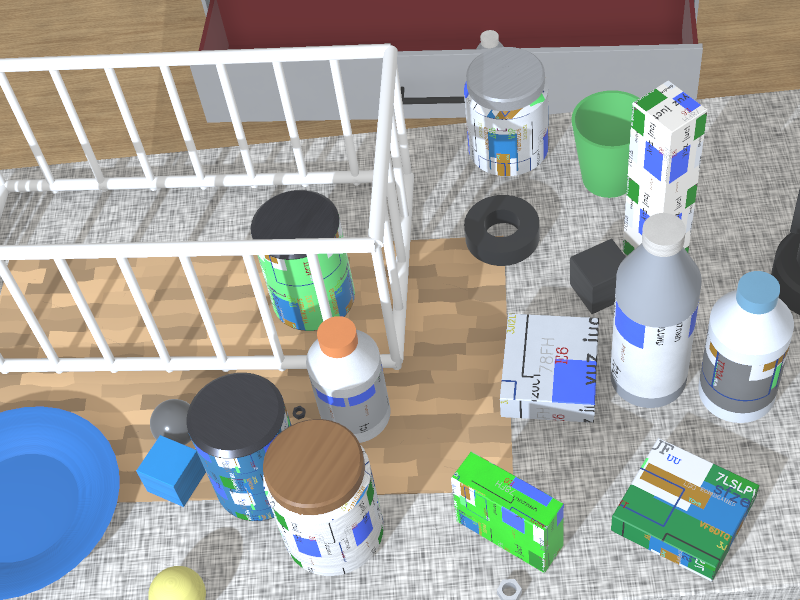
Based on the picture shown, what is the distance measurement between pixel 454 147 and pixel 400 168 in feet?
0.435

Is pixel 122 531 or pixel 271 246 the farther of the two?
pixel 122 531

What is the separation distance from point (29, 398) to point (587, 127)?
0.552 meters

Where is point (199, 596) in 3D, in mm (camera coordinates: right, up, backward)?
(-149, -221, -954)

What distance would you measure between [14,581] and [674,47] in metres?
1.410

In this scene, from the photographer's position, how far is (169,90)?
3.701 ft

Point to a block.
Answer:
(596, 275)

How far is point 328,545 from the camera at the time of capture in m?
0.935

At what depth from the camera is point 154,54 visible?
1099mm

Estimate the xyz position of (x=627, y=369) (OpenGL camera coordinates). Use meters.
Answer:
(0.180, -0.055, -1.014)

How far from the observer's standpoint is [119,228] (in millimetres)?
1217

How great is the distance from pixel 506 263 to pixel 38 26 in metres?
1.843

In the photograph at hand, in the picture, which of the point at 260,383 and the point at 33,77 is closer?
the point at 260,383

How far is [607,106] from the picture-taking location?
1163 millimetres

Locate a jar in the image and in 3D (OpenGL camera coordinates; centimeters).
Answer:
(323, 497), at (-5.3, -13.8, -89.5)

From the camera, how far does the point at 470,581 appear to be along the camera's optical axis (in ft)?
3.185

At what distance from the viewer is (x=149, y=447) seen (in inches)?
42.03

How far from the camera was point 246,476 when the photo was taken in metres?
0.954

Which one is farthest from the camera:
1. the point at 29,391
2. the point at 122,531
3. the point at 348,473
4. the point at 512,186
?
the point at 512,186
